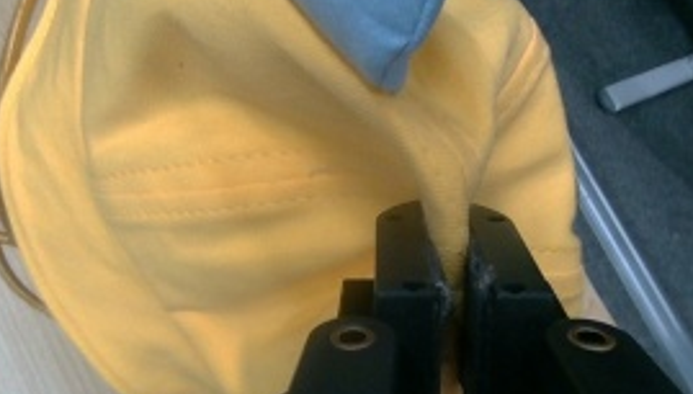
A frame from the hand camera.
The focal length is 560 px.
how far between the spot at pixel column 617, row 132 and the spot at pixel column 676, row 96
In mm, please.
274mm
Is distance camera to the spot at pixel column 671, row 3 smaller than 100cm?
no
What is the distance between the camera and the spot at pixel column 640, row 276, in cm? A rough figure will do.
126cm
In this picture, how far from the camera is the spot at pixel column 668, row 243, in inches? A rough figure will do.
52in
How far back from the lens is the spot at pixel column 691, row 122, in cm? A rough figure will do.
149cm
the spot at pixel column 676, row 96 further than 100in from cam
no
